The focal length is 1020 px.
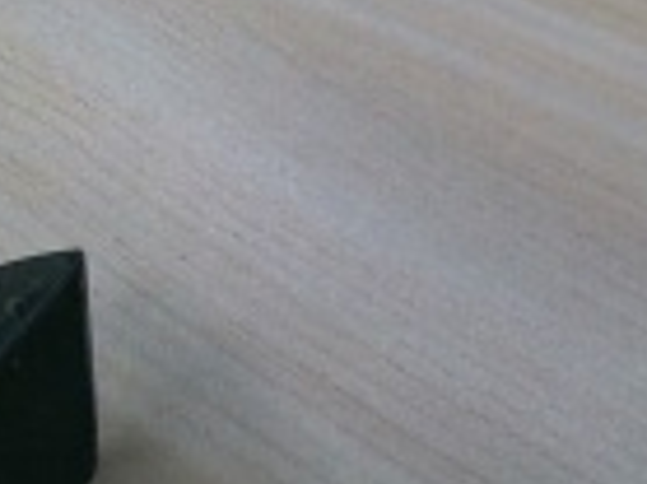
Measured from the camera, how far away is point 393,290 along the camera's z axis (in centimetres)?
11.3

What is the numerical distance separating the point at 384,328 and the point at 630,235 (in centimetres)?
3.1

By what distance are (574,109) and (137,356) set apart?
0.196 feet

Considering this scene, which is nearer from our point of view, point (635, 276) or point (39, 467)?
point (39, 467)

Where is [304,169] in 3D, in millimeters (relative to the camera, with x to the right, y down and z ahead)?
(-2, -9, 121)

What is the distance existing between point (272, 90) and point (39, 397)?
0.06 meters

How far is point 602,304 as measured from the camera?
0.11 metres

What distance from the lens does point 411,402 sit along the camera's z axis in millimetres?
107

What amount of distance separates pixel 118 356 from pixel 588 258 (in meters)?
0.05

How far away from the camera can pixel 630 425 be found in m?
0.10

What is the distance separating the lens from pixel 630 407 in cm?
10.5

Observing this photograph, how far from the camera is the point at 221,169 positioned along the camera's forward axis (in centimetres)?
12.2

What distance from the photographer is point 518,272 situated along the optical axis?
11.3 cm

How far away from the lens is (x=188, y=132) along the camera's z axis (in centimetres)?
12.5

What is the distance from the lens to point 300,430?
0.11 metres

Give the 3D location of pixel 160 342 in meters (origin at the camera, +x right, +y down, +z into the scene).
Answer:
(-0.018, 0.011, 0.112)

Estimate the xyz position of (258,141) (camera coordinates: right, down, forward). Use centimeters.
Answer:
(-0.8, -1.2, 12.4)

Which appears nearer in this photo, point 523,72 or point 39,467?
point 39,467

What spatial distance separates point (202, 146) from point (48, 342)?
4.8 centimetres

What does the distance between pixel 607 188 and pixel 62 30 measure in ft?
0.24

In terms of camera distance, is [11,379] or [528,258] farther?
[528,258]
